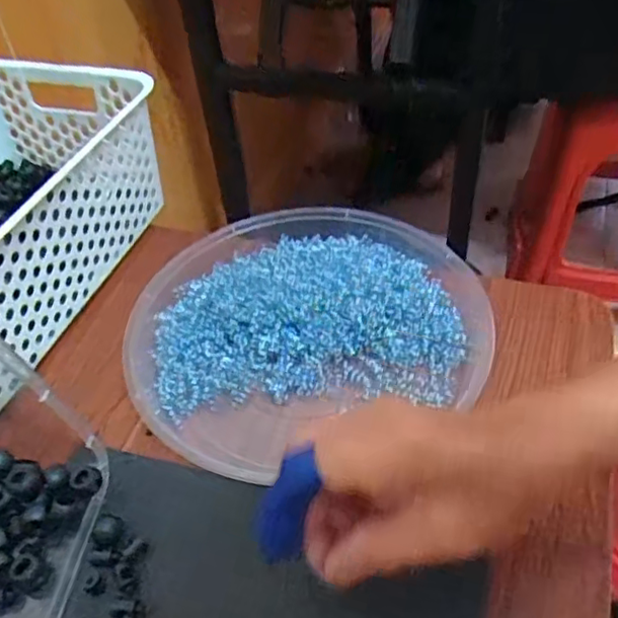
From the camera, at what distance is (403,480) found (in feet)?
0.78

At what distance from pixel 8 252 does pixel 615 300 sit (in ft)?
3.20

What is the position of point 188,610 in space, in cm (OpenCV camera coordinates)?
(-6.1, 15.5, 31.1)

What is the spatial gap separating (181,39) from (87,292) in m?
0.51

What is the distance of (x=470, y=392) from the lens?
15.08 inches

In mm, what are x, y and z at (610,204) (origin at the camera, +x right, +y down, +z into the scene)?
(632, -219, 1311)

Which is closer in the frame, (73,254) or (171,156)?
(73,254)

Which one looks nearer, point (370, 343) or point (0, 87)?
point (370, 343)

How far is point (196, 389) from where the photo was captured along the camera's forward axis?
409mm

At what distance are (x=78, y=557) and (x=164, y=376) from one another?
0.13 meters

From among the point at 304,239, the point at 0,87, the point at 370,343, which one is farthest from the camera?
the point at 0,87

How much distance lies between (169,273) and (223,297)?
0.05 m

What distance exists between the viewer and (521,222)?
1.10 metres

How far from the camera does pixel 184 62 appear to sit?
0.86 metres

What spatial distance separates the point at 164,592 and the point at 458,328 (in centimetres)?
24.3

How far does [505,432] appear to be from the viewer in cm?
26.5

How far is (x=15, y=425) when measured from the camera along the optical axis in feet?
1.31

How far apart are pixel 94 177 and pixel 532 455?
0.36 m

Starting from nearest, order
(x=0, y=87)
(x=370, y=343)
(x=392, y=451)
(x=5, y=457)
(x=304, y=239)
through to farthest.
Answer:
1. (x=392, y=451)
2. (x=5, y=457)
3. (x=370, y=343)
4. (x=304, y=239)
5. (x=0, y=87)

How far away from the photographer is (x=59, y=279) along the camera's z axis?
0.44 meters

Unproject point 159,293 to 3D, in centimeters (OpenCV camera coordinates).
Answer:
(-10.7, -1.1, 44.5)

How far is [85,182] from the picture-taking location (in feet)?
1.46

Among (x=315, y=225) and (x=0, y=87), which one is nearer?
(x=315, y=225)
